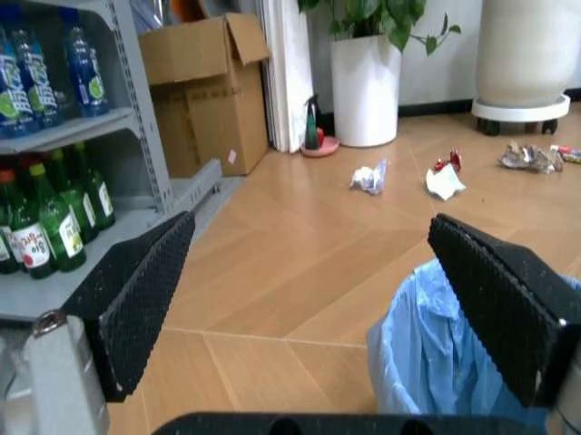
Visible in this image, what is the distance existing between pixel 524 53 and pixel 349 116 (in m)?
0.769

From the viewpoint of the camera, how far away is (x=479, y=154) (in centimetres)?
127.8

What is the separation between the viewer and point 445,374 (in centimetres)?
35.4

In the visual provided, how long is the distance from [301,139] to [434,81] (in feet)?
3.055

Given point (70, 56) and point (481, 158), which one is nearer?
point (70, 56)

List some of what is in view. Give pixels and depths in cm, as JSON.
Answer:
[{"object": "bottle shelf", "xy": [54, 181], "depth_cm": 90.9}]

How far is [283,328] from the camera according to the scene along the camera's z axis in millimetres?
667

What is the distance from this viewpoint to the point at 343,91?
5.051 feet

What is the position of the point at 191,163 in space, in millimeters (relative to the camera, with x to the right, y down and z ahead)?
(-503, -220, 1531)

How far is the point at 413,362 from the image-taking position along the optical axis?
0.342 m

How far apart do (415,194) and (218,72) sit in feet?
2.989

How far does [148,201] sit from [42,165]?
0.293m

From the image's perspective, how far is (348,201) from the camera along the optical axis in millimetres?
1109

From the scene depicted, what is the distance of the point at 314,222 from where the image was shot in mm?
1019

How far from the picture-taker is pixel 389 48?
1.421m

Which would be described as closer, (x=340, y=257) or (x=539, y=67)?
(x=340, y=257)

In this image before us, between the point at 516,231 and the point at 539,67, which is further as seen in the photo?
the point at 539,67

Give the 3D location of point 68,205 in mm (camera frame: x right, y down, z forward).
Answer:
(-652, -33, 874)
